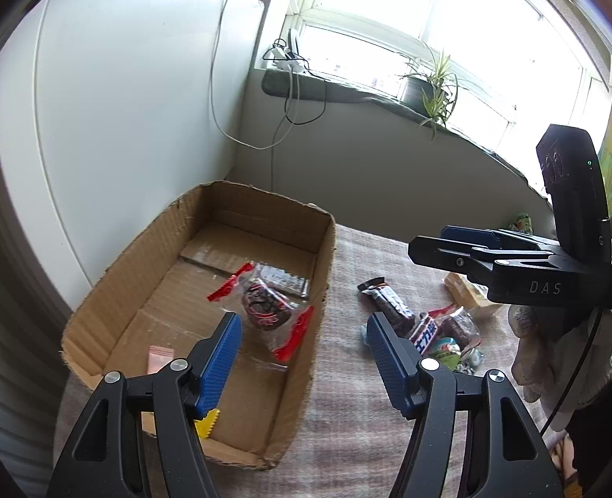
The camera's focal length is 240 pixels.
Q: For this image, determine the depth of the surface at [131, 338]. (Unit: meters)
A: 0.168m.
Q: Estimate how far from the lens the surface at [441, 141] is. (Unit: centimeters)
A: 63.1cm.
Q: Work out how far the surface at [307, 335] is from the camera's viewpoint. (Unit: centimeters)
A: 18.6cm.
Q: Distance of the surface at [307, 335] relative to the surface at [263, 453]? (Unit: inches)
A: 4.0in.
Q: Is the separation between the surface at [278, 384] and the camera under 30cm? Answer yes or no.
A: Yes.
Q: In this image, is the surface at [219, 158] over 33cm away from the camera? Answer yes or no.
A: Yes.
